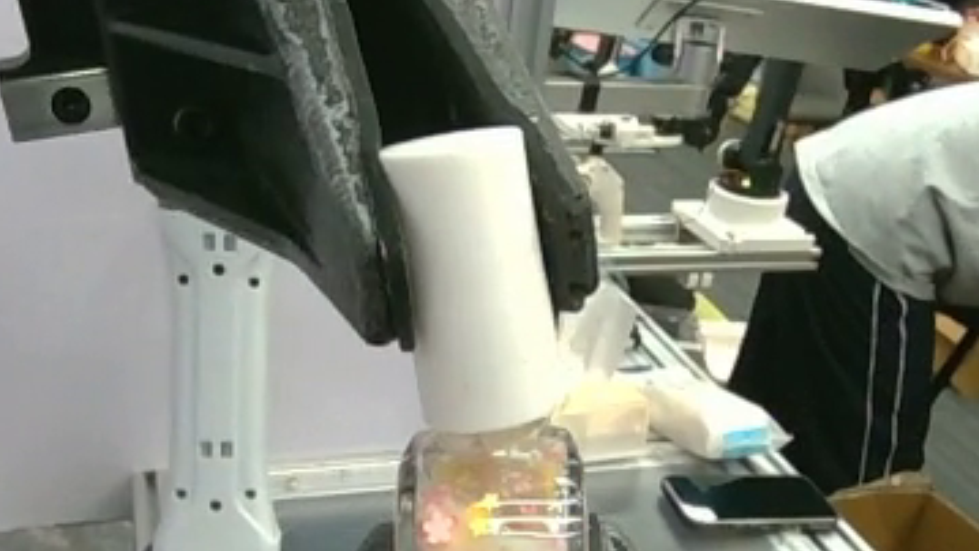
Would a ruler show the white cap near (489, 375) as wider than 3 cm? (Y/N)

N

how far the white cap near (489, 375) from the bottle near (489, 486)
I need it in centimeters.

Around 1.2 cm

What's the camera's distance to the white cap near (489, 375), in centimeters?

Around 11.7 cm

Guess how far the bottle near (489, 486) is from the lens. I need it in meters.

Around 0.114 m

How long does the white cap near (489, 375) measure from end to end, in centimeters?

Around 3.2 cm

